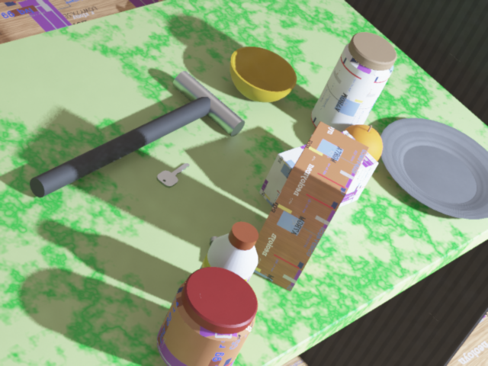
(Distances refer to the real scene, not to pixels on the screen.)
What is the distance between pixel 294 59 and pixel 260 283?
18.24 inches

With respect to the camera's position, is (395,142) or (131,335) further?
(395,142)

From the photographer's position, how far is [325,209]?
1.264m

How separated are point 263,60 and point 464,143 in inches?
12.50

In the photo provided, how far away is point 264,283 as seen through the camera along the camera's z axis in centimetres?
134.8

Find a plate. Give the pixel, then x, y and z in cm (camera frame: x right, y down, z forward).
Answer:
(438, 166), at (27.4, -2.3, 161.9)

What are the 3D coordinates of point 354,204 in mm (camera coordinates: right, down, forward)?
(145, 29, 1504)

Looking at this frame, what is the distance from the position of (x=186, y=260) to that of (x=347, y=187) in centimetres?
21.5

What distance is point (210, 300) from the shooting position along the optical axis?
116.7 centimetres

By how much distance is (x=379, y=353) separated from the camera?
2.137 meters

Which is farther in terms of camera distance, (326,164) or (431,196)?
(431,196)

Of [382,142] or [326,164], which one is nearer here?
[326,164]

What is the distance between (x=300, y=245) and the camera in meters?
1.306

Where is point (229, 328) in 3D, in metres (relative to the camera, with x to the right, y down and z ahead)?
(-0.014, 0.146, 1.154)

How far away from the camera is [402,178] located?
1.560 meters

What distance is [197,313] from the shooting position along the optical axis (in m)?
1.152

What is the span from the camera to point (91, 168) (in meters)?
1.360

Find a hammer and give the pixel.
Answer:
(142,136)

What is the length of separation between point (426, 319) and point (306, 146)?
0.844 metres
